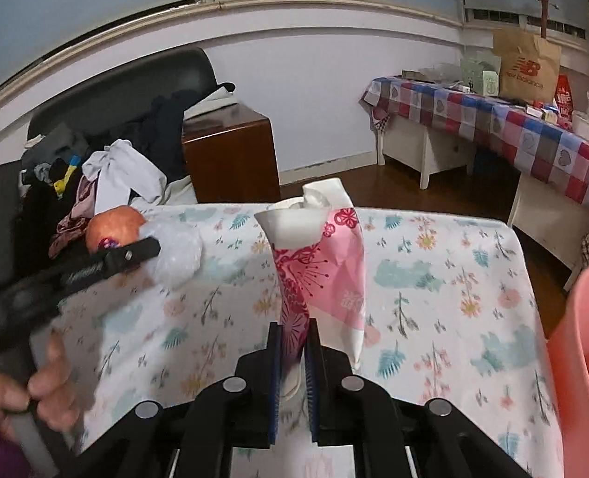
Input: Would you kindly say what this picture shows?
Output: A black gripper is at a pink and white packet above a table with a floral covering, in a room with clothes and another table in the background.
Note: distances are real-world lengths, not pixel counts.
Input: What distance separates the spot at pixel (x=416, y=229) from the spot at pixel (x=319, y=24)?
Output: 125.6 cm
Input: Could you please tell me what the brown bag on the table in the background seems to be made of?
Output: Paper
Input: Say the depth of the pink tissue packet @ (x=317, y=270).
Output: 12.8 cm
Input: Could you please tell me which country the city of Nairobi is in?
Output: Kenya
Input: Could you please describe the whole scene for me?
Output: A black two-jawed gripper reaches over a table covered in a pale floral print, with a pink and white packet at its jaws. A round orange object and a crumpled white item sit to the left, near a person's hand. Behind them are a dark seat piled with clothes, a brown wooden cabinet and a table with a checkered cloth holding a paper bag and other items.
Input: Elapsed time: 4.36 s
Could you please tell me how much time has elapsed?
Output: 4.36 s
